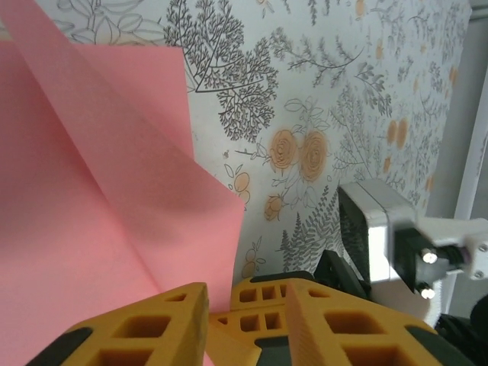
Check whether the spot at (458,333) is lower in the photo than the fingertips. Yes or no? Yes
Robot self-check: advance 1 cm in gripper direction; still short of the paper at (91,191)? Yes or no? Yes
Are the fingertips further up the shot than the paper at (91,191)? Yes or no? No
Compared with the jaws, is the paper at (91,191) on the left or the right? Left
